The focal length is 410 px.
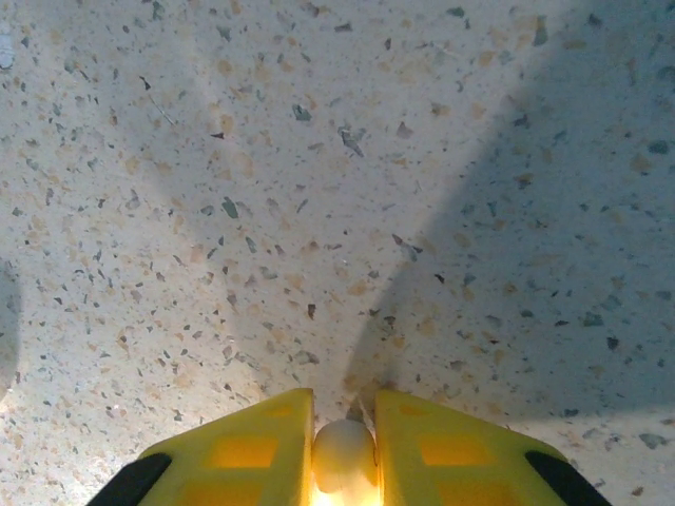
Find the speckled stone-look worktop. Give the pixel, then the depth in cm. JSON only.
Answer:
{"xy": [316, 157], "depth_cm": 8.5}

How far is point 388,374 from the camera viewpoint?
9.1 cm

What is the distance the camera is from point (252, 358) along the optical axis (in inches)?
3.96

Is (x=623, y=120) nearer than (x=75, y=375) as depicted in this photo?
Yes

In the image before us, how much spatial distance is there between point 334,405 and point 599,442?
0.055 meters

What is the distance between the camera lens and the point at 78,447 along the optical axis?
0.417ft

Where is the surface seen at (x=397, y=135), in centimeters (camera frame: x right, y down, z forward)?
(1.1, -2.3, 7.9)

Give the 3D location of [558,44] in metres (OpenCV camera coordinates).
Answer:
(0.037, -0.036, 0.069)

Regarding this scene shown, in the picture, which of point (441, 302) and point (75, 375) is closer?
point (441, 302)

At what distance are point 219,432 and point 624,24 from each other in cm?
9.5

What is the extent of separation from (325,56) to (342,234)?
0.035m

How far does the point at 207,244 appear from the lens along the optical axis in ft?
0.319

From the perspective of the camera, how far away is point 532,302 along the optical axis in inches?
3.11

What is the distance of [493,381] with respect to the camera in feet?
0.277

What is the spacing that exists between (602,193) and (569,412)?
4.3 cm

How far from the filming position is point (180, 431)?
113 millimetres

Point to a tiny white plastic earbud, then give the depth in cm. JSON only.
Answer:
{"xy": [344, 449], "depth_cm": 8.3}

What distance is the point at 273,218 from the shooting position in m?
0.091
